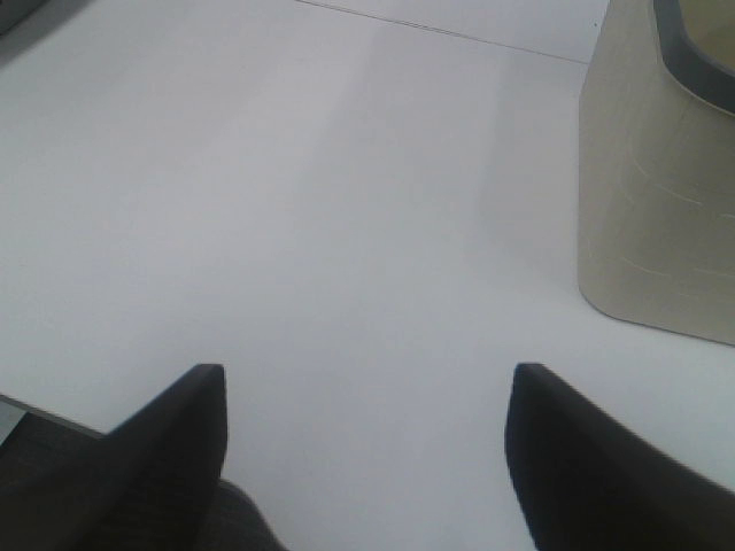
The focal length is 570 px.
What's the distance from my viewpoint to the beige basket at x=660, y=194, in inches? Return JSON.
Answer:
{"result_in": 13.4}
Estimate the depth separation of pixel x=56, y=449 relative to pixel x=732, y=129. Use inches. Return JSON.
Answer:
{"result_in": 2.3}
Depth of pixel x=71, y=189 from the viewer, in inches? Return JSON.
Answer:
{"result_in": 19.2}
